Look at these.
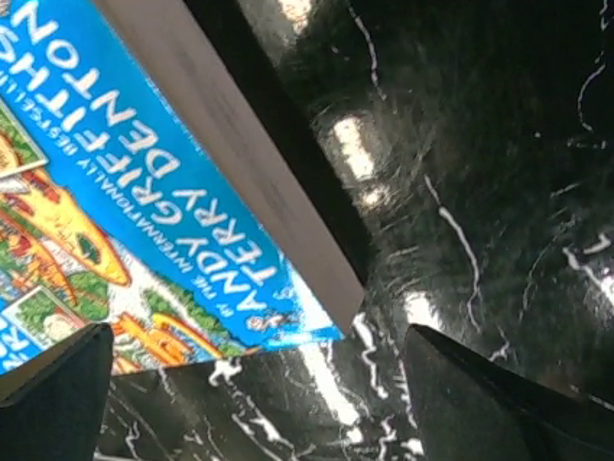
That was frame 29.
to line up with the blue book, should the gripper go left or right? left
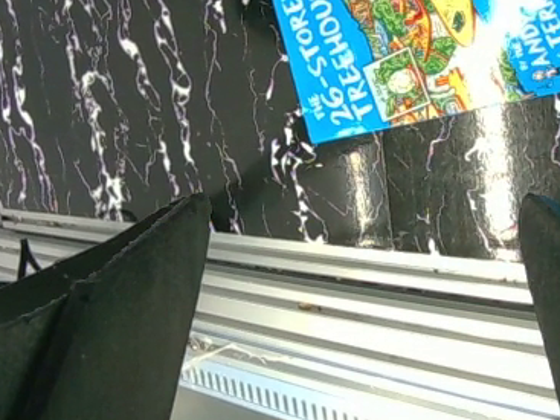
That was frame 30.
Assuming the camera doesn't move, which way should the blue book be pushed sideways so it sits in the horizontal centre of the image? left
